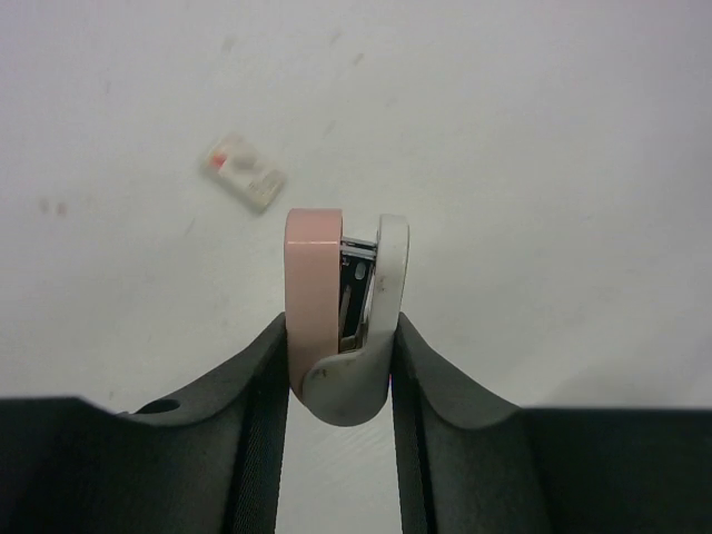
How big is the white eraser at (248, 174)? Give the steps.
Actual size ≈ 5.5 cm
Edges: (215, 146), (275, 197)
Size in pixels = √((275 − 215)² + (197 − 146)²) = 79 px
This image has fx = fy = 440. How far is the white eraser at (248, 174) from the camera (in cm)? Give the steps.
Depth = focal length × actual size / size in pixels = 440 × 5.5 / 79 = 30.6 cm
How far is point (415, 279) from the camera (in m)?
0.33
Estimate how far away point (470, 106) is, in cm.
36.5
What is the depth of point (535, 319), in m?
0.36
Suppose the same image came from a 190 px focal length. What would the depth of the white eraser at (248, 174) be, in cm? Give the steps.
Depth = focal length × actual size / size in pixels = 190 × 5.5 / 79 = 13.2 cm
